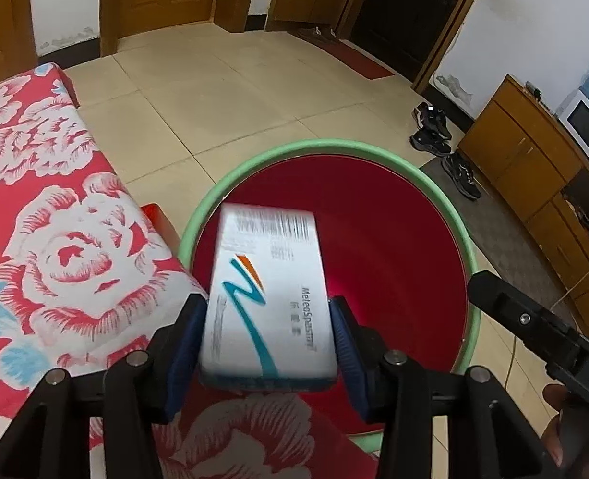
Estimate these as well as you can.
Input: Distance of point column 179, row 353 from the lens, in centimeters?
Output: 8.0 cm
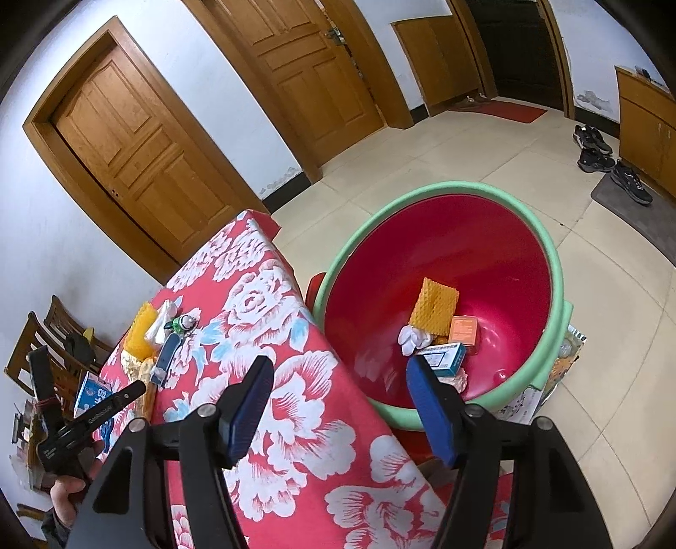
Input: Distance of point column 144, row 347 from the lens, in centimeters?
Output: 28.3 cm
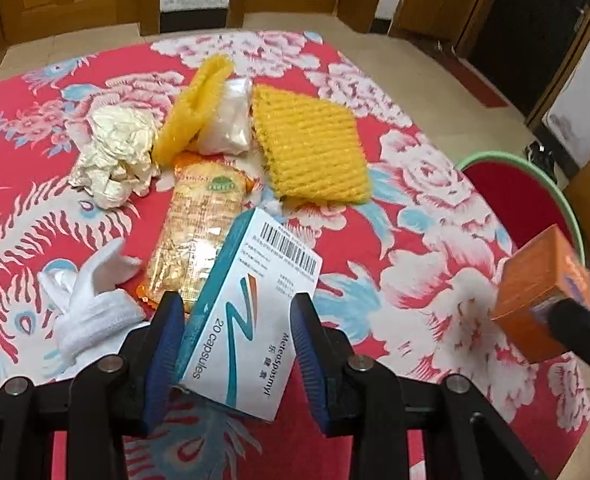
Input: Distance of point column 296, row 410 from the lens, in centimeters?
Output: 14.9 cm
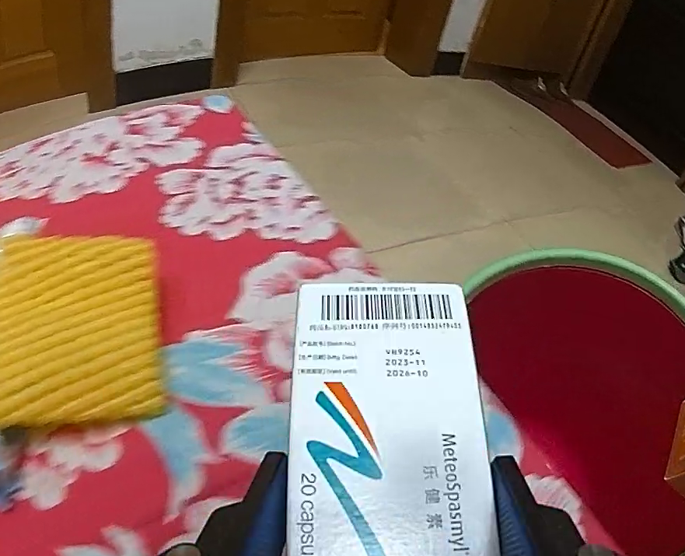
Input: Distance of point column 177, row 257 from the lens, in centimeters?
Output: 23.9 cm
